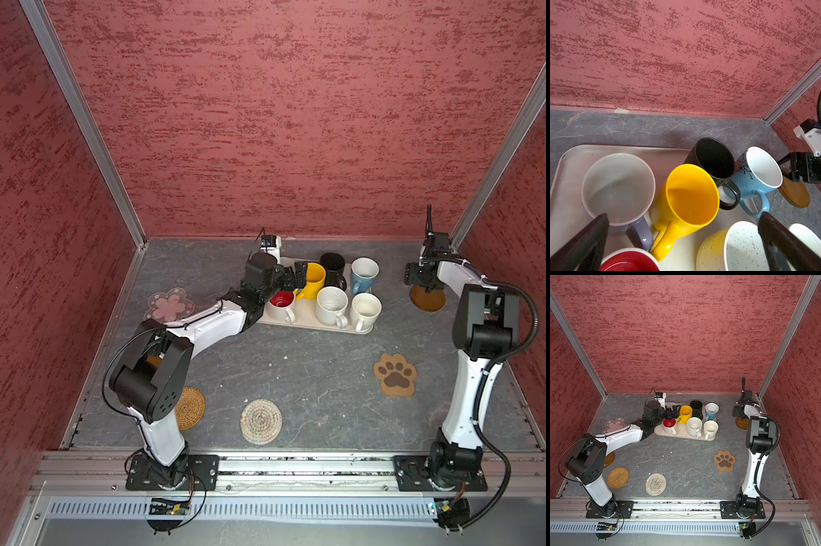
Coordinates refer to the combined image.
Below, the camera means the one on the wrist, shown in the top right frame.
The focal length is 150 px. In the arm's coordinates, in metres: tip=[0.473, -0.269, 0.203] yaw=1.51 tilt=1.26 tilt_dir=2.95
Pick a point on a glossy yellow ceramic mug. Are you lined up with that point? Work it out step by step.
Glossy yellow ceramic mug: at (691, 197)
Spot straight below the gripper: (646, 252)
Offset right in the picture ≈ 0.073 m
Offset up in the picture ≈ 0.083 m
Picture right, in the arm's axes = (cos(yaw), sin(yaw)) = (cos(1.51), sin(1.51)) = (0.061, 0.998)
Picture up, in the arm's axes = (-sin(yaw), cos(yaw)) = (-0.998, 0.061)
Move = offset right × picture right + offset up × picture up = 0.073 × (0.061, 0.998) + 0.083 × (-0.998, 0.061) = (-0.078, 0.078) m
Goal = tip + move = (0.473, -0.269) + (-0.078, 0.078) = (0.395, -0.191) m
Length of the move = √((-0.078)² + 0.078²) = 0.110 m
Lined up (within 0.02 m)? 0.110 ≥ 0.02, so no
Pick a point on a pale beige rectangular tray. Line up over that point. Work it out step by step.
Pale beige rectangular tray: at (566, 188)
Spot straight below the gripper: (646, 252)
Offset right in the picture ≈ -0.122 m
Offset up in the picture ≈ 0.084 m
Picture right, in the arm's axes = (cos(yaw), sin(yaw)) = (cos(1.51), sin(1.51)) = (0.061, 0.998)
Picture up, in the arm's axes = (-sin(yaw), cos(yaw)) = (-0.998, 0.061)
Move = offset right × picture right + offset up × picture up = -0.122 × (0.061, 0.998) + 0.084 × (-0.998, 0.061) = (-0.091, -0.117) m
Goal = tip + move = (0.473, -0.269) + (-0.091, -0.117) = (0.382, -0.386) m
Length of the move = √((-0.091)² + (-0.117)²) = 0.148 m
Lined up before moving (within 0.02 m)? 0.148 ≥ 0.02, so no
